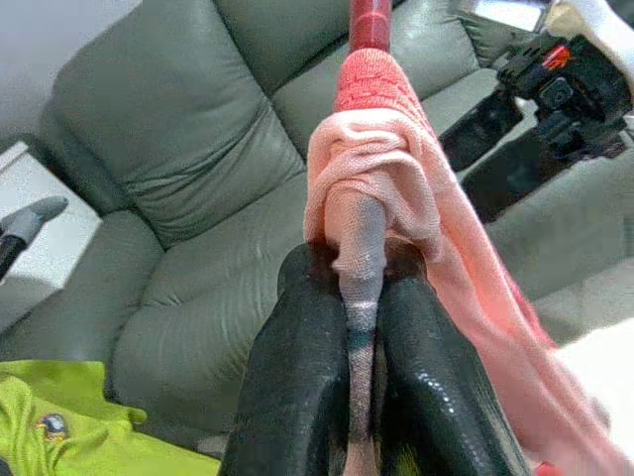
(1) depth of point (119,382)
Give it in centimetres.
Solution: ~84.0 cm
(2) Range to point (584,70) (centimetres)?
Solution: ~18.2 cm
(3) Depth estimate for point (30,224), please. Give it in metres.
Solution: ~0.431 m
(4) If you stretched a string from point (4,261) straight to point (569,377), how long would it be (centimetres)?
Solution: ~47.2 cm
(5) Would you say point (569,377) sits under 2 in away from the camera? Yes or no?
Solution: no
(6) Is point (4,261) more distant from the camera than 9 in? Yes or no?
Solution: yes
